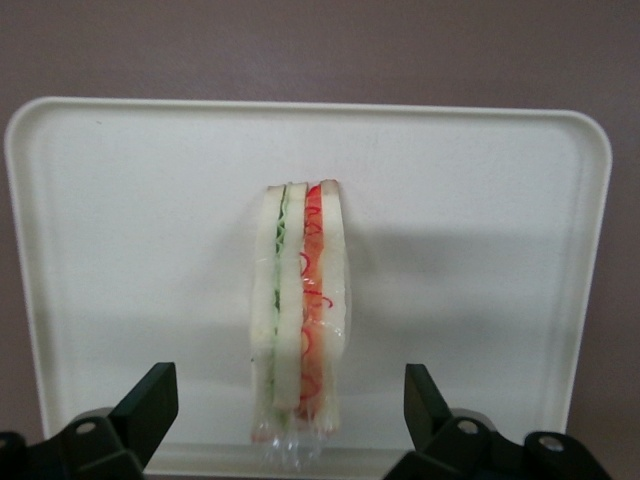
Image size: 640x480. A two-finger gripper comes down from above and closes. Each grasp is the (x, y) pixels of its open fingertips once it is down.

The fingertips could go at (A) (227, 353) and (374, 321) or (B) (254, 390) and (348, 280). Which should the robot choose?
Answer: A

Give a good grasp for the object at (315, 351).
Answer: [[237, 316], [363, 313]]

